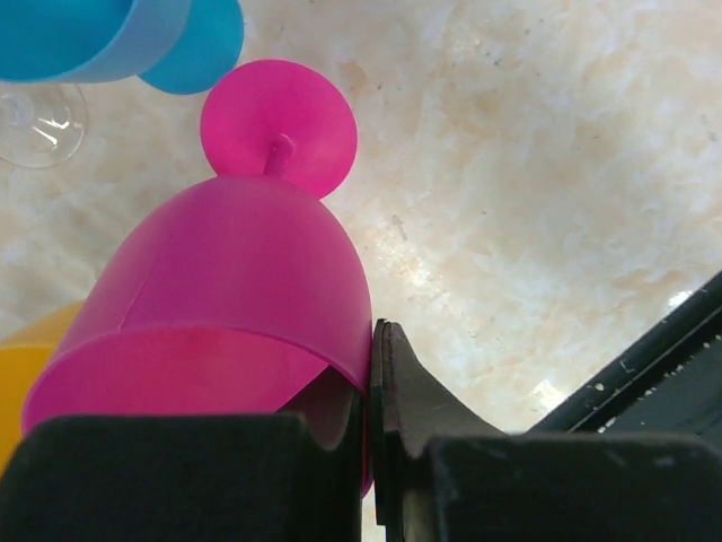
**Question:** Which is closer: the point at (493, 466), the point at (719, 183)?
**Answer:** The point at (493, 466).

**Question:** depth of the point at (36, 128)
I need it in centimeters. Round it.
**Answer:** 30 cm.

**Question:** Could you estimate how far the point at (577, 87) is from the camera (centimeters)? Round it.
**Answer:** 30 cm.

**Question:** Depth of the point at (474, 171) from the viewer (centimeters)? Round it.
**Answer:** 31 cm.

